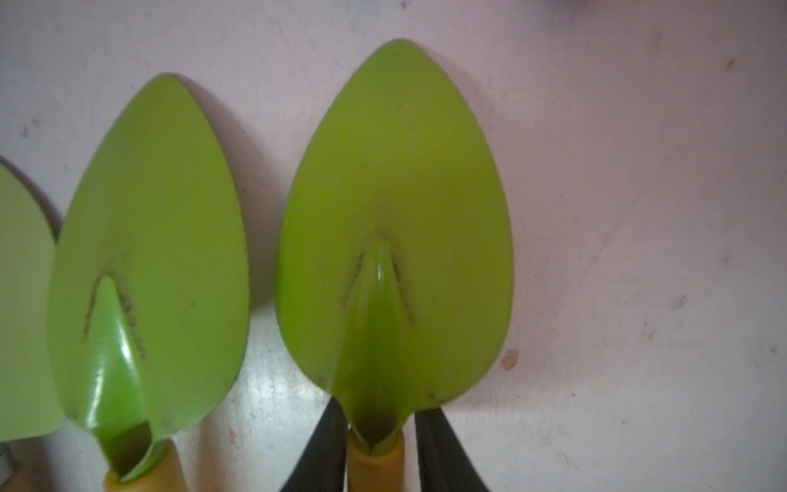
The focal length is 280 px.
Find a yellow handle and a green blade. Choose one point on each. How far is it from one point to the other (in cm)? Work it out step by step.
Yellow handle: pixel (375, 474), depth ≈ 7.4 cm
Green blade: pixel (370, 354), depth ≈ 7.2 cm
Offset across the image ≈ 3.0 cm
Depth offset = 7.4 − 7.2 = 0.2 cm
Distance = √(offset across the image² + depth offset²) = √(3.0² + 0.2²) = 3.0 cm
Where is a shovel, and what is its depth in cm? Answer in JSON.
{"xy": [148, 310], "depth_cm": 7.5}
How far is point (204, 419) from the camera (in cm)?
10.7
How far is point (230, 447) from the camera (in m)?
0.109
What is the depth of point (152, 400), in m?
0.076
